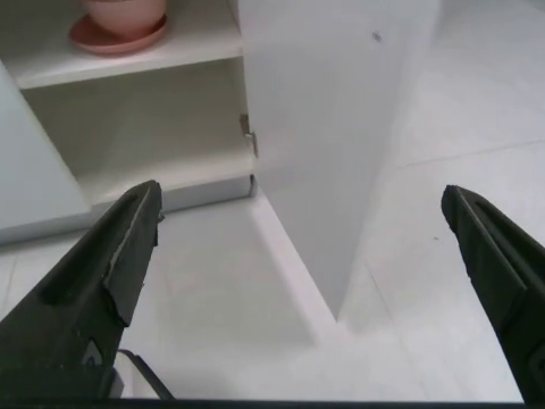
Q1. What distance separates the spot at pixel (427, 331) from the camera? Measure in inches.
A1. Maybe 28.9 in.

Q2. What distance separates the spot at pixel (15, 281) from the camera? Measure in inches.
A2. Maybe 33.0 in.

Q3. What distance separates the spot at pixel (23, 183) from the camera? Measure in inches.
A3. Maybe 28.6 in.

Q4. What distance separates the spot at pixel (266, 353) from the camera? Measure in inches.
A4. Maybe 28.2 in.

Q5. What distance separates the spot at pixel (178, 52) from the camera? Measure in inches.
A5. Maybe 25.2 in.

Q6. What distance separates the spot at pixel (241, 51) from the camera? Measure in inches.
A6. Maybe 25.7 in.

